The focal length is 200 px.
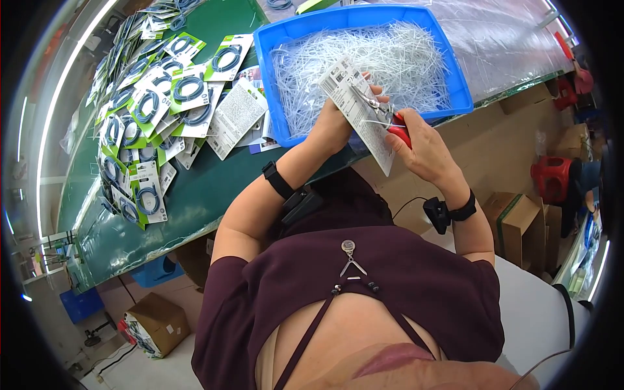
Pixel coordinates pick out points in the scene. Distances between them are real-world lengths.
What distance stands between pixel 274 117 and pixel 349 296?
316mm

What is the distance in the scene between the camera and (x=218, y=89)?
0.405 meters

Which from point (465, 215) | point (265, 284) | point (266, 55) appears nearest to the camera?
point (265, 284)

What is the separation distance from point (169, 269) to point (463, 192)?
5.089 feet

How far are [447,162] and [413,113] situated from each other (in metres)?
0.089

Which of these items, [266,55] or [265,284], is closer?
[265,284]

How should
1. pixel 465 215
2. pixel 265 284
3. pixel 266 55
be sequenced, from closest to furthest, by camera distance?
pixel 265 284
pixel 465 215
pixel 266 55

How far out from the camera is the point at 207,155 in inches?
17.56

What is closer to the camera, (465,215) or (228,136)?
(465,215)

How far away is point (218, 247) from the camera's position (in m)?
0.302

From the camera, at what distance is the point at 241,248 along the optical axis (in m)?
0.301

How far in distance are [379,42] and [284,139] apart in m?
0.297

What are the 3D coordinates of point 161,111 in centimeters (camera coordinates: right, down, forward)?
(-34.1, -18.2, 33.3)

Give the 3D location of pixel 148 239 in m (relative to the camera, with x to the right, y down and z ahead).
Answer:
(-0.556, 0.169, 0.502)

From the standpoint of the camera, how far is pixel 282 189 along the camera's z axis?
31.0 centimetres

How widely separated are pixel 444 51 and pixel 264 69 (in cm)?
41.3

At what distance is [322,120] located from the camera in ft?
0.891

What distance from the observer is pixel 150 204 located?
0.440m

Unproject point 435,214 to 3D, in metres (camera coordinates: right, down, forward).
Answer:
(0.219, 0.042, 0.300)

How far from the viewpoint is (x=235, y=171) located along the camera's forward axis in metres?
0.441

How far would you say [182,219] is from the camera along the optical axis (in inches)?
18.64

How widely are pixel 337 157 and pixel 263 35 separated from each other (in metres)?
0.330
